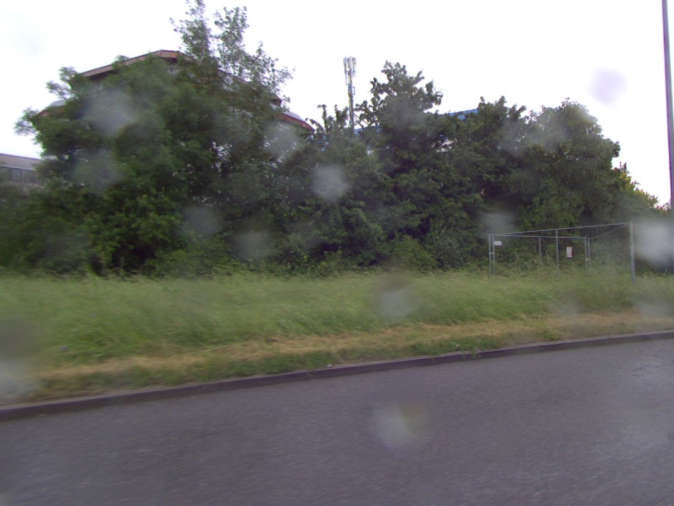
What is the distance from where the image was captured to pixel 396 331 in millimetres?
7027

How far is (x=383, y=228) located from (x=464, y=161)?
23.3ft

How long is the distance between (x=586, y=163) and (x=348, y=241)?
13.3 m

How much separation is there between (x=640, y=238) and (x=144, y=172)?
3051 cm

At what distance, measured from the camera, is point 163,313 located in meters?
6.66

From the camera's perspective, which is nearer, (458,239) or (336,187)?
(336,187)

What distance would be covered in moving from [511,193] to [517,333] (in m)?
23.2

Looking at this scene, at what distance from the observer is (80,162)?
1761cm

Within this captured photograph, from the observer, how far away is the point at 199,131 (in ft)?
63.2

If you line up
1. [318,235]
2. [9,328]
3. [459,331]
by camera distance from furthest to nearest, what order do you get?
[318,235] > [459,331] > [9,328]

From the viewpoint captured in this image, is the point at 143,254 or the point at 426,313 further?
the point at 143,254

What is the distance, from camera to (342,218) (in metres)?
20.8

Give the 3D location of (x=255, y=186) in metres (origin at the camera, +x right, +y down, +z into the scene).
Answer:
(-3.10, -2.48, 19.42)

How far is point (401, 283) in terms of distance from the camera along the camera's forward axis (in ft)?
27.4

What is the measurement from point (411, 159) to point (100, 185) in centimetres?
1512

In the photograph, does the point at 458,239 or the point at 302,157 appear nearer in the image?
the point at 458,239

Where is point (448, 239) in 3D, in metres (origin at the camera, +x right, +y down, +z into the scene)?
(5.24, -0.63, 22.42)

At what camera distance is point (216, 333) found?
6474 millimetres

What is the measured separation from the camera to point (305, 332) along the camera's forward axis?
6.91 m

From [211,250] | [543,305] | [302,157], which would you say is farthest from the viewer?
[302,157]

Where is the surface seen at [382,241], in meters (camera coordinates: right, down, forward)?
(2.03, -0.50, 21.34)

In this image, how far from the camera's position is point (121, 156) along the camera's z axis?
18019 millimetres

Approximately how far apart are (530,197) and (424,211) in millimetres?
5630
